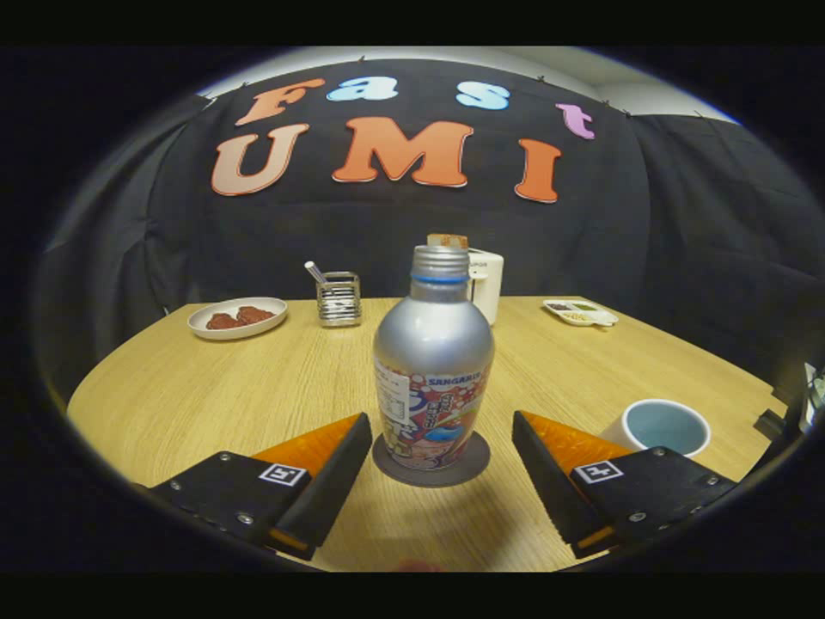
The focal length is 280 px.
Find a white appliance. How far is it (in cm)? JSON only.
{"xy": [485, 282], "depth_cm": 50.0}
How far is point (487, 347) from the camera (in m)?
0.165
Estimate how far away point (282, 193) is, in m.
0.687
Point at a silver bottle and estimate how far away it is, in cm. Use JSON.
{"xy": [433, 365], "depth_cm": 15.2}
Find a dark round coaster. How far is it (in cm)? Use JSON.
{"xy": [431, 468], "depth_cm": 20.5}
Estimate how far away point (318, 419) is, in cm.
26.6
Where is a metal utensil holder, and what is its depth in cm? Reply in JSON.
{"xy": [339, 299], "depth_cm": 52.5}
